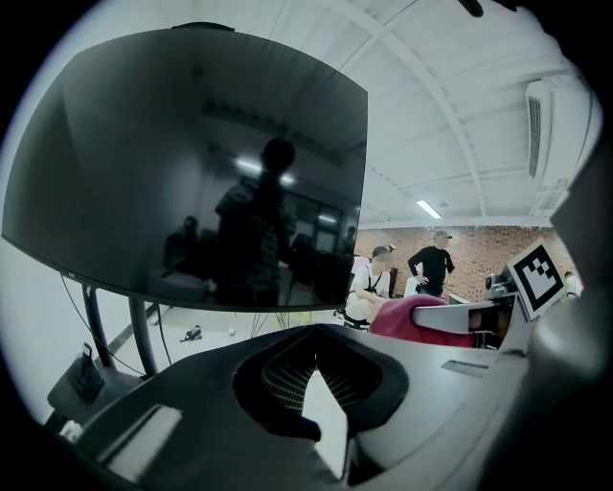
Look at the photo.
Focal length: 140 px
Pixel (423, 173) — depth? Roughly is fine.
around 2070 millimetres

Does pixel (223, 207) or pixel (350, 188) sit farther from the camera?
pixel (350, 188)

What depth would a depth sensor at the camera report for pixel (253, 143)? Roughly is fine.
around 226 millimetres

